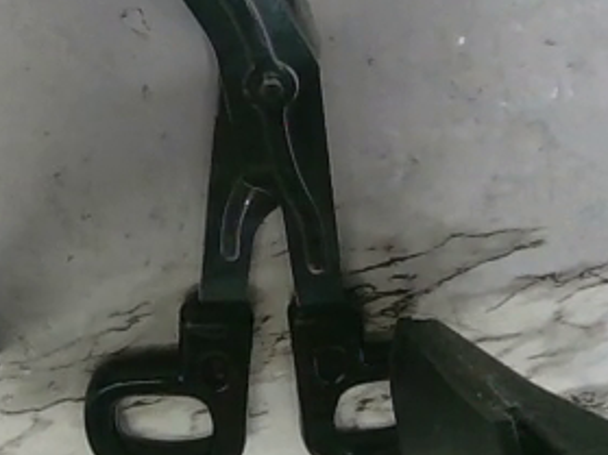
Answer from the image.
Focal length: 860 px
How far into the scene is the spot at (341, 403), counting from the camera in cm?
16.9 cm
Could you tell me how far apart the spot at (229, 31) and the spot at (561, 406) really are in cm?
6.2 cm
what's the real distance the spot at (53, 401) to the spot at (341, 403)
Answer in cm.
5.6 cm
How much distance separates the camera from the spot at (229, 31) in cm?
11.3 cm
Checking: how far is the spot at (29, 88) from my camera right now in cm?
11.8 cm
Report the depth value at the spot at (561, 406). Answer in cm.
10.5 cm
